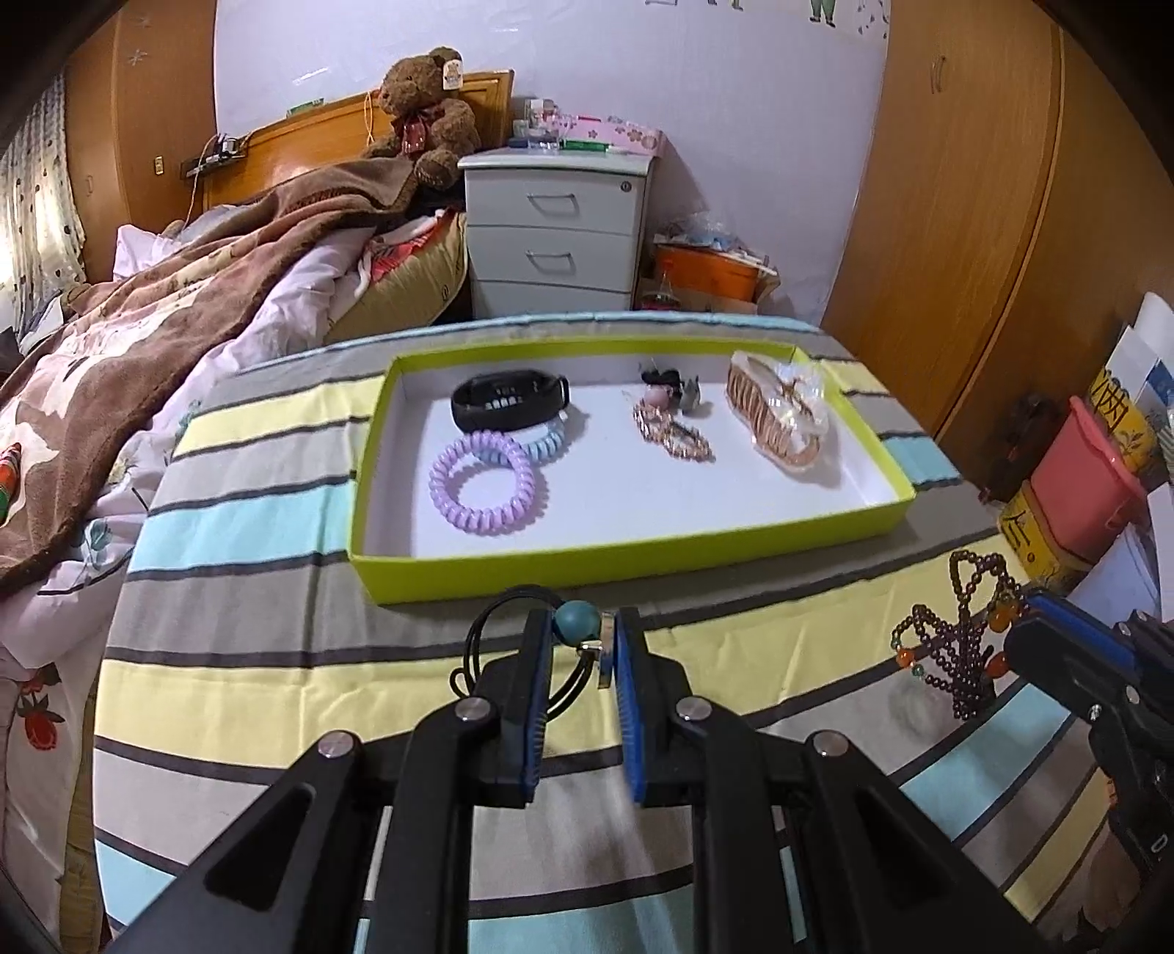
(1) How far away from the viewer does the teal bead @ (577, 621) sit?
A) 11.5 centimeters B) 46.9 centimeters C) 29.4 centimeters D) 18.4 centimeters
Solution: A)
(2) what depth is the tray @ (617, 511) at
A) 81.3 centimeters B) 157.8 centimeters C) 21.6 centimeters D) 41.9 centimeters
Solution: C)
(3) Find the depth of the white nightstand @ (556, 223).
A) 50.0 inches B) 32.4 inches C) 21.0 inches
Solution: B)
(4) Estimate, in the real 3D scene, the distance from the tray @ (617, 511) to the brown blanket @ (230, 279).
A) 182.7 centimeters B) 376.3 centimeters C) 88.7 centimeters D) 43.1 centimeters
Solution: C)
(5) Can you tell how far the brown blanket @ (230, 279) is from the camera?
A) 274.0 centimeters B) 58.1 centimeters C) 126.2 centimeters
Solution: B)
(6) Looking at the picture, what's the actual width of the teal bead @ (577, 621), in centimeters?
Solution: 1.2 centimeters
